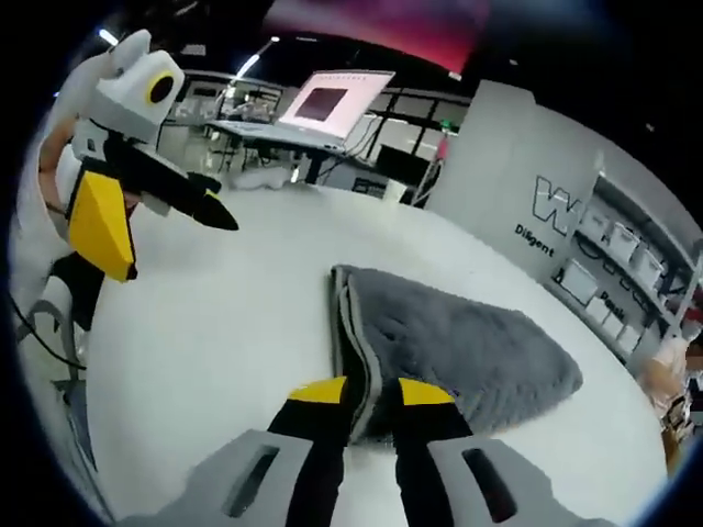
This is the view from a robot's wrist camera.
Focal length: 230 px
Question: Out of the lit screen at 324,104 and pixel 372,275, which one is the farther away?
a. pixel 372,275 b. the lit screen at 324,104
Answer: b

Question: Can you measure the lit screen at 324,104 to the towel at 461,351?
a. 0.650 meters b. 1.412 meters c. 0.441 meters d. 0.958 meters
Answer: a

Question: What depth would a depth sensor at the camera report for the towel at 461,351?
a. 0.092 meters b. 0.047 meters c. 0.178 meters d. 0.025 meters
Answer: c

